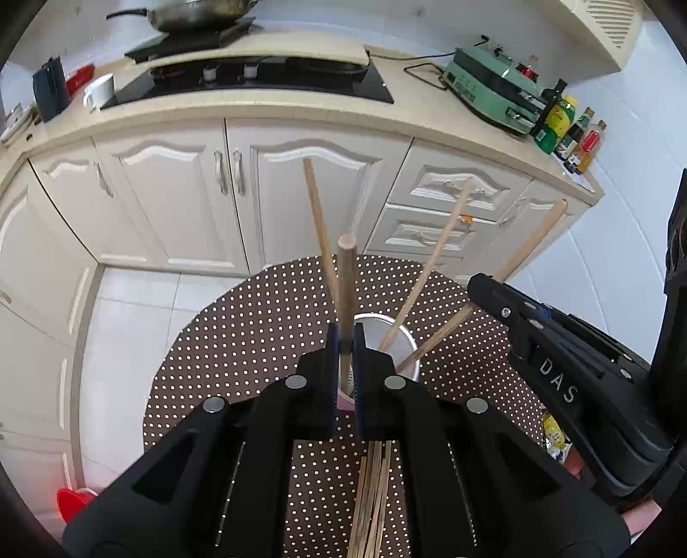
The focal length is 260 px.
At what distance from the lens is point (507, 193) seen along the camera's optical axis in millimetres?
650

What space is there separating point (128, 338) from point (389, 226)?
1121mm

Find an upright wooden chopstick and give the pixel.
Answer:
(345, 283)

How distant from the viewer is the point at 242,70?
45.1 centimetres

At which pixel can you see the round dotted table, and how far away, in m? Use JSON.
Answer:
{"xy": [257, 335], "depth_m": 0.293}

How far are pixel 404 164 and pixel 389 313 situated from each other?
0.389 meters

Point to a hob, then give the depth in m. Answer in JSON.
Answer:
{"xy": [257, 77], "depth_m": 0.465}

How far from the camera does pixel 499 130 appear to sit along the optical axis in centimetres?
59.8

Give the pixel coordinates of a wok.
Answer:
(198, 16)

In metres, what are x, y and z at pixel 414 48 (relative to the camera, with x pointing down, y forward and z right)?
(-0.812, 0.720, 0.259)

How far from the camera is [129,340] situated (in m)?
0.801

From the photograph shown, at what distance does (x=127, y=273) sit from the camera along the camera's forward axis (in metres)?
0.929

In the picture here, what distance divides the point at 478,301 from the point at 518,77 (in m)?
0.742

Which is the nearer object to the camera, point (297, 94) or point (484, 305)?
point (484, 305)

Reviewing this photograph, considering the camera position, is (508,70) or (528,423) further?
(508,70)

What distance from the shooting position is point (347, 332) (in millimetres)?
117

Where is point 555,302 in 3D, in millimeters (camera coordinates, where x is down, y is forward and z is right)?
(156, 847, 887)

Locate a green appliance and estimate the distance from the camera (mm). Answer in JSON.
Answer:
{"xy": [493, 86], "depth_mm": 508}

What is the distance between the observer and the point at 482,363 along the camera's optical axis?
1.071ft

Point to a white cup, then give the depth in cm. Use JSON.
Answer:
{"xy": [408, 343], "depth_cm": 21.6}

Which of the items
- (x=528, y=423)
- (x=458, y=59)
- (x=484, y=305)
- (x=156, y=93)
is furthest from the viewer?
(x=458, y=59)

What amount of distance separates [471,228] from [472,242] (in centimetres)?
8.9

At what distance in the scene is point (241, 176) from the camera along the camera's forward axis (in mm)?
578
